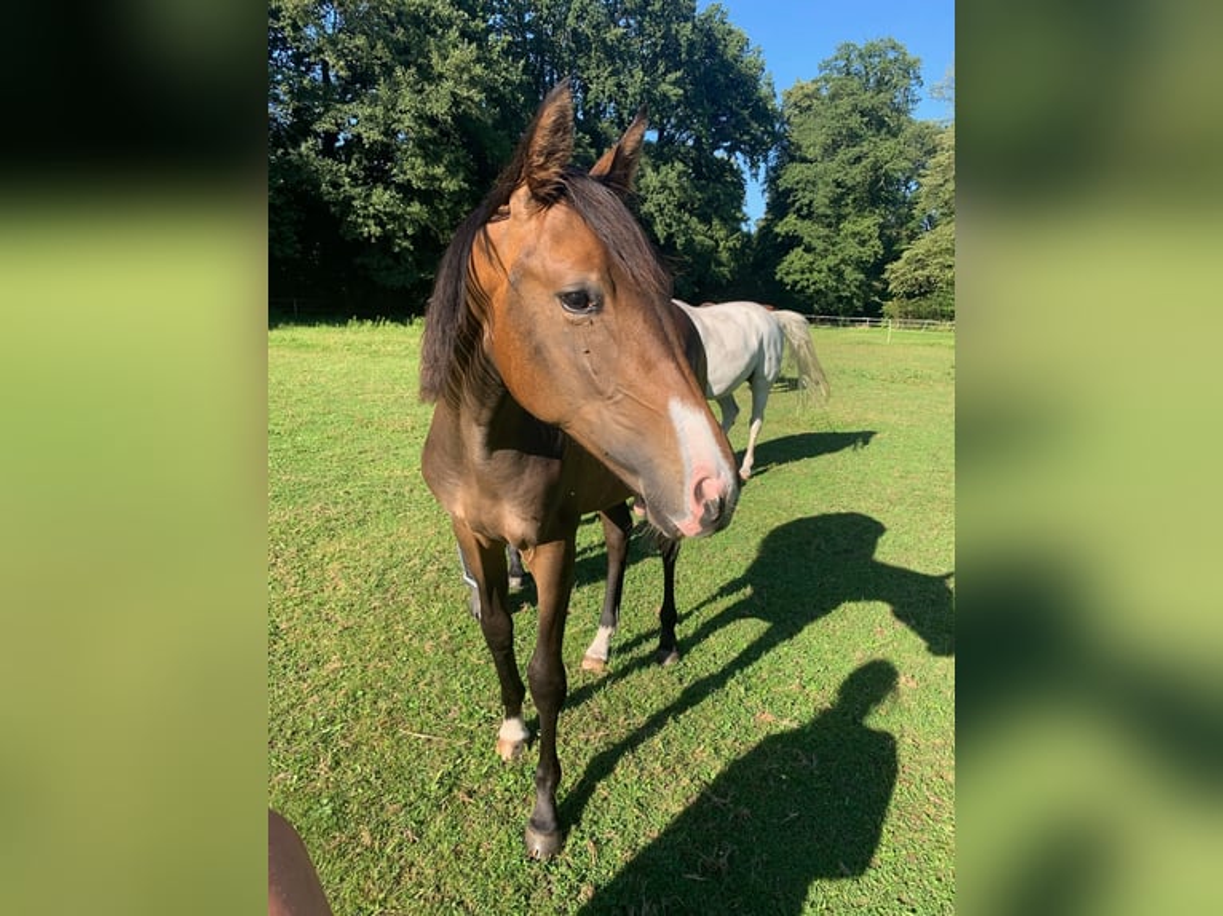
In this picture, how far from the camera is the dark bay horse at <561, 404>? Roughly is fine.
1.78 m

